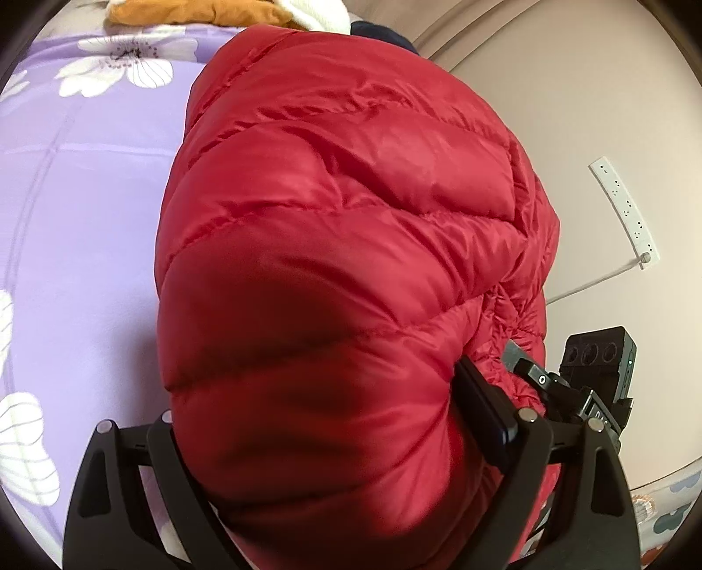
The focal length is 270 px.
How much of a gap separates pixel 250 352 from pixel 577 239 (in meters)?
1.095

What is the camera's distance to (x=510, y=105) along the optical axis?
2.804 feet

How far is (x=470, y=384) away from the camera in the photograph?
3.32 inches

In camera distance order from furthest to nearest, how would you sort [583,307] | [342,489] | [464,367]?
[583,307]
[464,367]
[342,489]

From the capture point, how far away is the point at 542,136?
0.776 meters

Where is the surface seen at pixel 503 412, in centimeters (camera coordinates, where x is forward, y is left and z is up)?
(7.1, -4.8, -3.9)

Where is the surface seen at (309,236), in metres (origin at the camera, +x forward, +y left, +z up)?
(0.054, 0.009, 0.011)

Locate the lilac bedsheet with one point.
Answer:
(79, 228)

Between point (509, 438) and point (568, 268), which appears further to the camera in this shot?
point (568, 268)

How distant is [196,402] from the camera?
2.17 inches

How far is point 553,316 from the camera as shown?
815 millimetres

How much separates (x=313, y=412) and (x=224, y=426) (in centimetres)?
2.2

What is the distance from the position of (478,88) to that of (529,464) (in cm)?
147.7

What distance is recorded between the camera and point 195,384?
5.6cm

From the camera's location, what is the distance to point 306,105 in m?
0.062

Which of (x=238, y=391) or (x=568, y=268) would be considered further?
(x=568, y=268)

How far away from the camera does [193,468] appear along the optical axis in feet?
0.176

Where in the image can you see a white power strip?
(625, 210)
